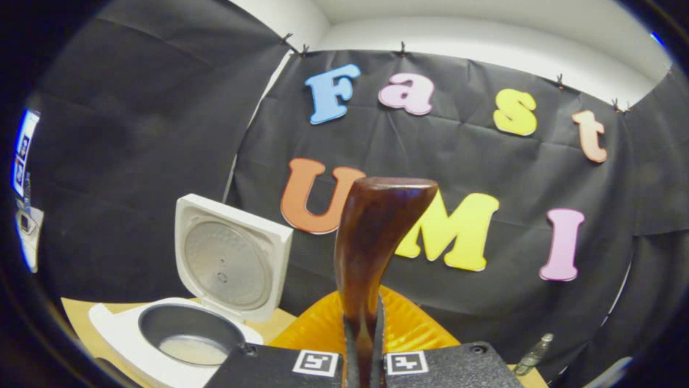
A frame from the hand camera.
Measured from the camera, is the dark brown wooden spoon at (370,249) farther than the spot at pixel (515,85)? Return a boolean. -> false
